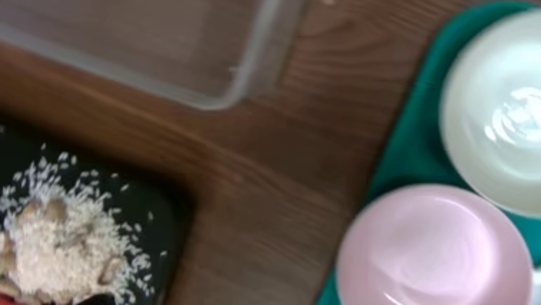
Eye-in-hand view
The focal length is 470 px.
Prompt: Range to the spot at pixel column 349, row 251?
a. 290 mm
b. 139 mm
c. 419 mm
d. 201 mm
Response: a

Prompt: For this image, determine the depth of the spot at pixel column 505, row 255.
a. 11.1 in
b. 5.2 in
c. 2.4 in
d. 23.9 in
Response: a

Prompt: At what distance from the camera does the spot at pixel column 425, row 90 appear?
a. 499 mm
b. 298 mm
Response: b

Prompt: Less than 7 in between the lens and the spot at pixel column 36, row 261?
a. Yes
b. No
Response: b

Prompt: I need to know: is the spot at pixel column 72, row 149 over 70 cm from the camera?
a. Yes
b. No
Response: b

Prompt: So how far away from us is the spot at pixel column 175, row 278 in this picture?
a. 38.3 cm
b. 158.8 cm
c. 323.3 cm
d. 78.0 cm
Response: a

